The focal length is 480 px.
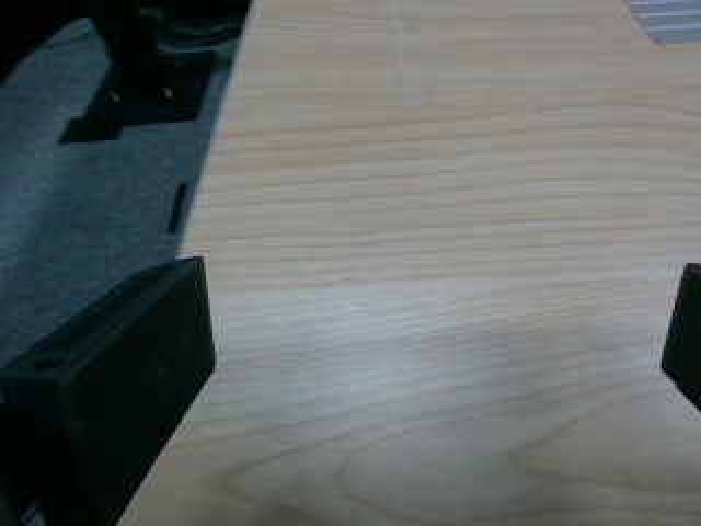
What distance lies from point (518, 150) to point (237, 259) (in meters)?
0.110

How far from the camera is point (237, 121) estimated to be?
208 millimetres

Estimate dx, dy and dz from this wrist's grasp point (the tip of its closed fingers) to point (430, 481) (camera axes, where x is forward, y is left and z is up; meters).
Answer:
(0.001, 0.001, -0.045)

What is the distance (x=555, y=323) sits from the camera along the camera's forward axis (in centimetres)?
13.2

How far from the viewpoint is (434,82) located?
20.8cm

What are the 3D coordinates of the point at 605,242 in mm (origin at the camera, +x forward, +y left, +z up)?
(146, -82, 7)

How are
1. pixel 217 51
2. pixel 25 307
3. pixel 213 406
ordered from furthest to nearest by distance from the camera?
pixel 217 51 → pixel 25 307 → pixel 213 406

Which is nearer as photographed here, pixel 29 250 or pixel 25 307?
pixel 25 307

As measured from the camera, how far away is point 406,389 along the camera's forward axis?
12.7 cm

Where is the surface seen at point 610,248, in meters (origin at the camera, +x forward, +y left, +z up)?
(0.144, -0.083, 0.005)

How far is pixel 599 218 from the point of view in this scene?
0.152 metres

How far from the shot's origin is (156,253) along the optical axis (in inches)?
36.74

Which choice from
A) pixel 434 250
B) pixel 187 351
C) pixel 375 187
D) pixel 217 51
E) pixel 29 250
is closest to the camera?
pixel 187 351

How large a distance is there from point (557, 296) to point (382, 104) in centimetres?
11.3

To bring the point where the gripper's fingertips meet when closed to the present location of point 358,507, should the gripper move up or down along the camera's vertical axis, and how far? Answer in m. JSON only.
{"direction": "down", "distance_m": 0.050}

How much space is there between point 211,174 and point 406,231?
82 millimetres

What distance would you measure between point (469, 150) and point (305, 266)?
0.256 feet

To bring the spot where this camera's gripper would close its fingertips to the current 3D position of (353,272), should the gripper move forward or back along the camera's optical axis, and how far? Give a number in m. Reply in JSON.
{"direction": "forward", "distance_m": 0.041}

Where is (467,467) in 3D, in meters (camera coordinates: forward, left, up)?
(0.113, -0.029, -0.050)

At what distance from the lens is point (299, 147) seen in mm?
193

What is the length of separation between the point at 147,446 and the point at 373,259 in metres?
0.093

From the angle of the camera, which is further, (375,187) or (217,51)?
(217,51)

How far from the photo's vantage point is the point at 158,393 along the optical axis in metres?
0.077

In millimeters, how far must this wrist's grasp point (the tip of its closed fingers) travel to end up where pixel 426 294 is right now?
32

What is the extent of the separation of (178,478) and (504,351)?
3.58 inches

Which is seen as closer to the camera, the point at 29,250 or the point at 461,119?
the point at 461,119

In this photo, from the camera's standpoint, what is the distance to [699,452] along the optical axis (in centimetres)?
10.7
